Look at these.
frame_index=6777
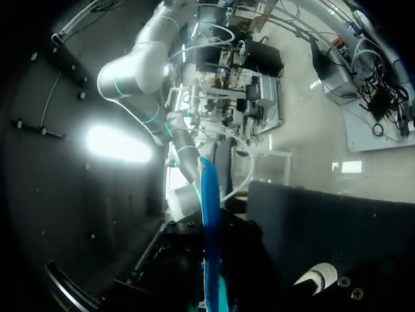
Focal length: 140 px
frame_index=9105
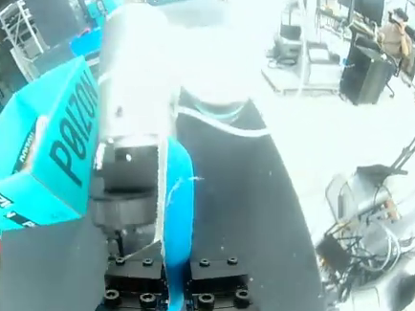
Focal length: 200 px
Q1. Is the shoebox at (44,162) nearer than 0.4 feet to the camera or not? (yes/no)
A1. no

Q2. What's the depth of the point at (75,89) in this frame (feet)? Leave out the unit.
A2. 1.2

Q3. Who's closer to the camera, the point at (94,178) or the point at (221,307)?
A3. point at (221,307)

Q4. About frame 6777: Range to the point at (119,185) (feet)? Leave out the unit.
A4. 9.8

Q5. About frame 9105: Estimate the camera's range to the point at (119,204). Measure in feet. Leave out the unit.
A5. 0.5

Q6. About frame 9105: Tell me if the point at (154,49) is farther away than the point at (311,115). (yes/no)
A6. no

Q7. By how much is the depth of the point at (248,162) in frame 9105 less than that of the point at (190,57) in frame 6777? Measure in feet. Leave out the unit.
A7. 15.4

